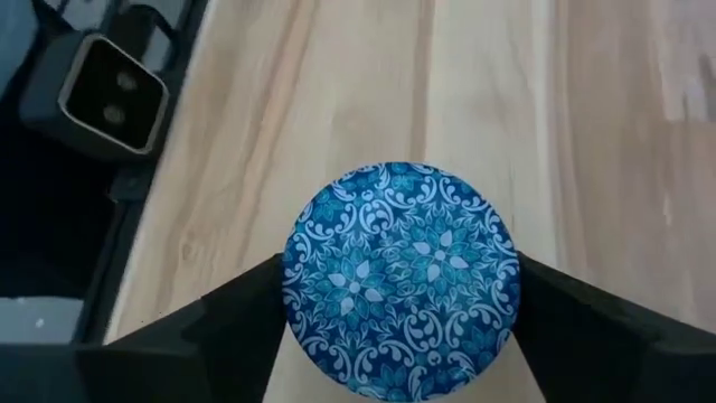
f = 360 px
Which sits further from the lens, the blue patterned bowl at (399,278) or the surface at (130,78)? surface at (130,78)
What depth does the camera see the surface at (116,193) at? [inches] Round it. 8
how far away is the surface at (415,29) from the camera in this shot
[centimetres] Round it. 18
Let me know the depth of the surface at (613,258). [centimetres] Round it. 12
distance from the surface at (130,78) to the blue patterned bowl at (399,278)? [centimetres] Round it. 17
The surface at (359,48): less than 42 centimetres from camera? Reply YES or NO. YES.
